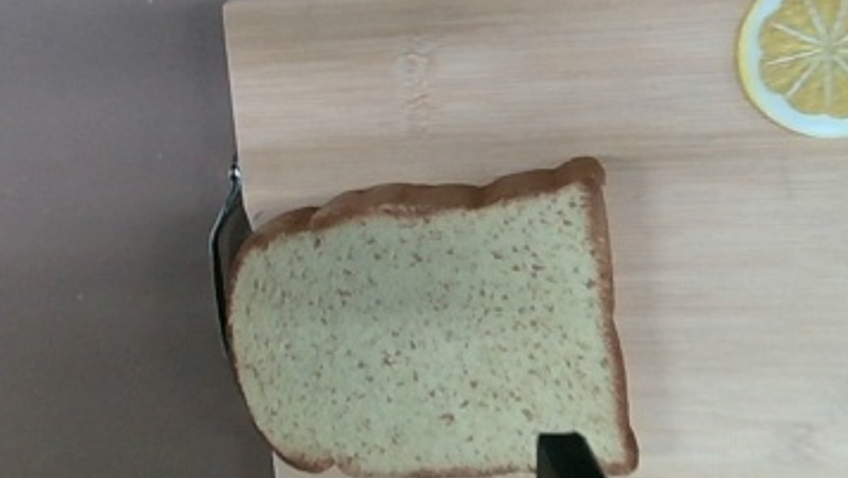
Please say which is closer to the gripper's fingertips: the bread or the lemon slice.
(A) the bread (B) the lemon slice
(A) the bread
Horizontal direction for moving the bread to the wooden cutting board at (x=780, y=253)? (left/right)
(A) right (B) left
(A) right
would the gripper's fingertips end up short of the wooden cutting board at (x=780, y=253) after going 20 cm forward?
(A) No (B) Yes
(A) No
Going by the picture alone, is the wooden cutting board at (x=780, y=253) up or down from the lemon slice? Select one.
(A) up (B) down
(B) down
